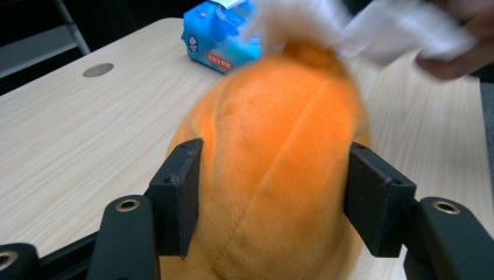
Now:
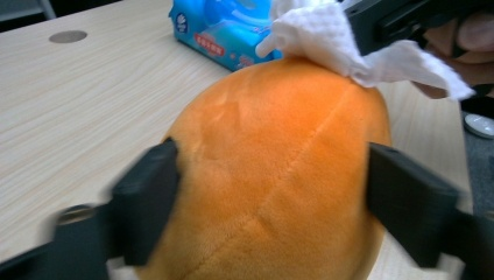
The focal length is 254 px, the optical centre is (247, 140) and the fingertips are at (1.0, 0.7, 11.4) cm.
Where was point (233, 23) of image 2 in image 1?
[238, 39]
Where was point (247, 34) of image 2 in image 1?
[251, 47]
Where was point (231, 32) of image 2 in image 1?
[237, 47]
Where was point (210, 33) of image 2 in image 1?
[218, 50]
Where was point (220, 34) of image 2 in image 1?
[228, 50]
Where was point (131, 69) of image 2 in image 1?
[152, 92]
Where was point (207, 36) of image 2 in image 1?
[217, 53]
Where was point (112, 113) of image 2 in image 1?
[139, 135]
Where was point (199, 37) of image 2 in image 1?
[210, 55]
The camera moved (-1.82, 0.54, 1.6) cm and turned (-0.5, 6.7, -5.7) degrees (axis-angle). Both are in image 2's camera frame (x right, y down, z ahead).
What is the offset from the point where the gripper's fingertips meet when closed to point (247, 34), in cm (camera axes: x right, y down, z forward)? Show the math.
Same point in image 1: (251, 47)
Lens distortion: small
With the camera's turn undone = (251, 47) rotated by (0.5, -6.7, 5.7) degrees = (231, 44)
Shift in x = 231 - 247 = -16 px
Pixels from centre = 231 - 247 = -16 px
Depth = (focal length × move right - pixels from centre × move ahead) / shift = (254 × (-1.82) - (-16) × 1.6) / (-16) = (-462.28 - (-25.6)) / (-16) = -436.68 / (-16) = 27.3 cm
Right of the camera = (x - centre x) × depth / focal length = (247 - 247) × 27.3 / 254 = 0.0 cm
Down from the camera = (y - centre y) × depth / focal length = (34 - 140) × 27.3 / 254 = -11.4 cm
From the fingertips = (right, down, depth) - fingertips = (0.0, -11.4, 27.3) - (1.0, 0.7, 11.4) = (-1.0, -12.1, 15.9) cm
Would the fingertips close on that exact spot? no
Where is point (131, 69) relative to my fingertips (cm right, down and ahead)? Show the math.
Same point in image 1: (152, 92)
Lens distortion: small
With the camera's turn undone = (152, 92) rotated by (0.5, -6.7, 5.7) degrees = (122, 76)
Shift in x = 122 - 131 = -9 px, too small to triangulate
Depth by eye ≈ 31.3 cm
Right of the camera = (x - centre x) × depth / focal length = (131 - 247) × 31.3 / 254 = -14.3 cm
Down from the camera = (y - centre y) × depth / focal length = (69 - 140) × 31.3 / 254 = -8.7 cm
From the fingertips = (right, down, depth) - fingertips = (-14.3, -8.7, 31.3) - (1.0, 0.7, 11.4) = (-15.3, -9.4, 19.9) cm
Would the fingertips close on that exact spot? no
